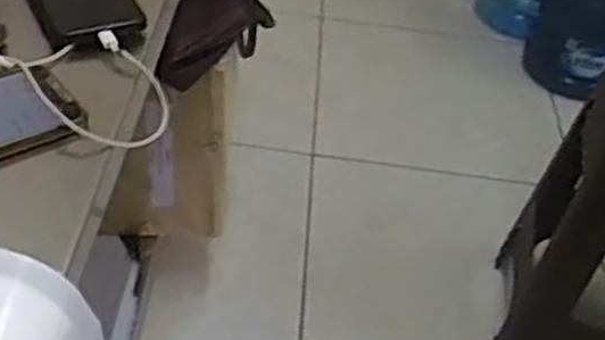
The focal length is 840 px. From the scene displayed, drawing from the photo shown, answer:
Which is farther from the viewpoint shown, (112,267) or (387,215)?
(387,215)

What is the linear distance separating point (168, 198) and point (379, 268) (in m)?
0.48

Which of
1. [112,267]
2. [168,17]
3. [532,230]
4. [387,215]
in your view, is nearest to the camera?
[168,17]

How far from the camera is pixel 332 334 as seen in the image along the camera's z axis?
1.55 meters

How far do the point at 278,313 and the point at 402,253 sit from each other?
0.917 ft

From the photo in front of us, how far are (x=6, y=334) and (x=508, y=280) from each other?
1.23 metres

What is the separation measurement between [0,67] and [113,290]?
0.76m

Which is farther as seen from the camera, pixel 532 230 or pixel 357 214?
pixel 357 214

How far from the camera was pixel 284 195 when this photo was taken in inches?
72.15

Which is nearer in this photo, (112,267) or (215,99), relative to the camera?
(215,99)

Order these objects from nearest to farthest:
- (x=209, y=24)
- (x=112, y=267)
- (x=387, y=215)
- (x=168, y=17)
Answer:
(x=168, y=17) < (x=209, y=24) < (x=112, y=267) < (x=387, y=215)

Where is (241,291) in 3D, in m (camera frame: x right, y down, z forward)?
(-0.109, 0.217, 1.520)

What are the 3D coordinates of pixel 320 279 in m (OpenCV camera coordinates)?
(0.032, 0.205, 1.605)

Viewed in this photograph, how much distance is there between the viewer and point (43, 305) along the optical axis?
0.48 meters

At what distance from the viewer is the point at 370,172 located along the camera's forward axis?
1.78m

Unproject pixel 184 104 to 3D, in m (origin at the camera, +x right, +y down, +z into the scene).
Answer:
(-0.171, -0.096, 1.217)

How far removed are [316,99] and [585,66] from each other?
0.67 m

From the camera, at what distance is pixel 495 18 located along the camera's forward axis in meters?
2.46

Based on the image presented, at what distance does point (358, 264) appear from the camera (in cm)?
166.8

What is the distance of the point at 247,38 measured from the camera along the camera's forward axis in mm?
1394

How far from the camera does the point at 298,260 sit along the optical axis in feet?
5.18

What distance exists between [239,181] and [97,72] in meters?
1.24

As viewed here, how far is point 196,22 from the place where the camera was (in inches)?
46.34
